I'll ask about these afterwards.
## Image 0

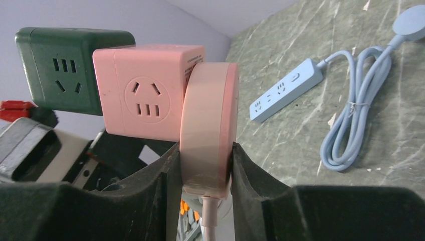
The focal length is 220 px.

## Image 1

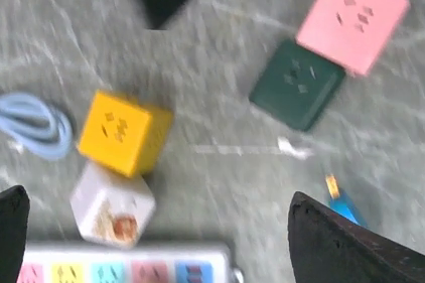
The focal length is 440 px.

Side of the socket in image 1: left.
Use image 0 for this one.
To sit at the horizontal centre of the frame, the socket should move left.
